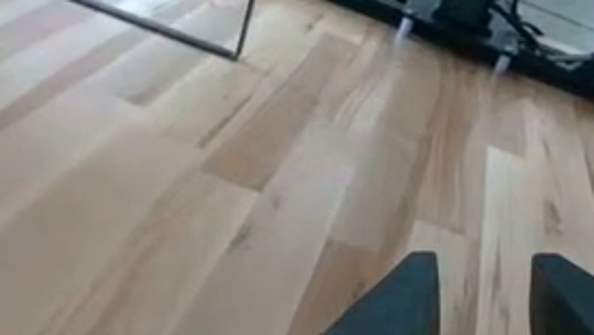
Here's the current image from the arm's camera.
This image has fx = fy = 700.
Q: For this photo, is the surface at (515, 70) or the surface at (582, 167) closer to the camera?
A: In this photo, of the surface at (515, 70) and the surface at (582, 167), the one closer to the camera is the surface at (582, 167).
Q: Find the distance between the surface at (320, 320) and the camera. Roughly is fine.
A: From the lens, the surface at (320, 320) is about 334 mm away.
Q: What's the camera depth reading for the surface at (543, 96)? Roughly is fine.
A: The range from the camera to the surface at (543, 96) is 678 mm.
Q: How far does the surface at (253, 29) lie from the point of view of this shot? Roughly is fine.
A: In this image, the depth of the surface at (253, 29) is roughly 619 mm.
